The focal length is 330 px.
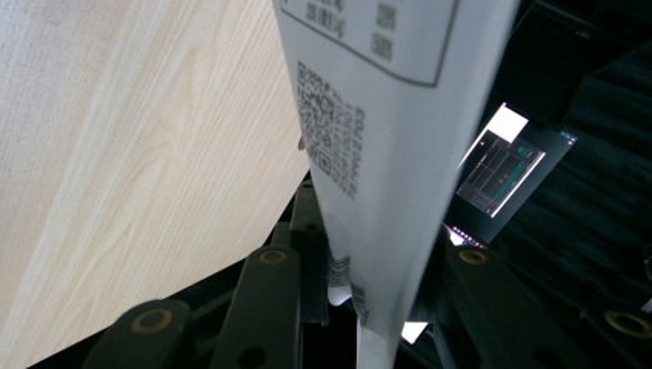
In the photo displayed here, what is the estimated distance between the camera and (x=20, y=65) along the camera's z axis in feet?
0.499

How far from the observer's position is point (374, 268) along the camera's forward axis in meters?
0.075

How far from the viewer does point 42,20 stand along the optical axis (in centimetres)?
14.9

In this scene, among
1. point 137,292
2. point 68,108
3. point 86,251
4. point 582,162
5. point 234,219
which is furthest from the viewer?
point 582,162

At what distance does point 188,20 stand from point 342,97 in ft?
0.641

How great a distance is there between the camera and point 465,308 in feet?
0.208

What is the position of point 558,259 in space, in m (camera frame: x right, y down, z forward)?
(1.261, 0.397, 1.782)

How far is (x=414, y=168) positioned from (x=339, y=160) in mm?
18

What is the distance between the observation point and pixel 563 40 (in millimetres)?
1264

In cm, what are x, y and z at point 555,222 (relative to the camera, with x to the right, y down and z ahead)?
(121.1, 19.3, 173.4)

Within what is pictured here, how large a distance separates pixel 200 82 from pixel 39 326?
23.4cm

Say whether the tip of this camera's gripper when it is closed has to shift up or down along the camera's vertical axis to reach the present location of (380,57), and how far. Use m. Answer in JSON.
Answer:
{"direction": "up", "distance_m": 0.027}

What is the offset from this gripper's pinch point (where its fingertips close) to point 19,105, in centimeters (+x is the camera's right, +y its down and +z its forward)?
(-15.7, -4.7, 4.8)

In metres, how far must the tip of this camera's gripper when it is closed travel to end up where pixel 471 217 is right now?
1.417

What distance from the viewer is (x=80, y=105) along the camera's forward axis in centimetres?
18.5

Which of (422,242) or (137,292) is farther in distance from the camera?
(137,292)

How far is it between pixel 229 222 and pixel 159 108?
236mm

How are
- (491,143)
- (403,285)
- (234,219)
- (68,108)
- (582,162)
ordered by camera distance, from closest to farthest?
(403,285) < (68,108) < (234,219) < (491,143) < (582,162)

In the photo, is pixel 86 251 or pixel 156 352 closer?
pixel 156 352

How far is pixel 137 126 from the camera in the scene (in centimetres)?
22.6

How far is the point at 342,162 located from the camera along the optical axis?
0.068m

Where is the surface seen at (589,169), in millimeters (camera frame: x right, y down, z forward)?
(1301, -76, 1624)

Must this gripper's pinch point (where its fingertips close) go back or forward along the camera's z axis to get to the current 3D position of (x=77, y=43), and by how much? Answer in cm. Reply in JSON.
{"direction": "forward", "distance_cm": 5.3}

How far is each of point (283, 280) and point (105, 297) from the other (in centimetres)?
32.9

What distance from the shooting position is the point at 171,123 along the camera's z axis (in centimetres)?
25.0

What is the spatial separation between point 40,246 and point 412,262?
25.7 cm

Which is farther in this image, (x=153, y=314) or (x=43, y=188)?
(x=43, y=188)
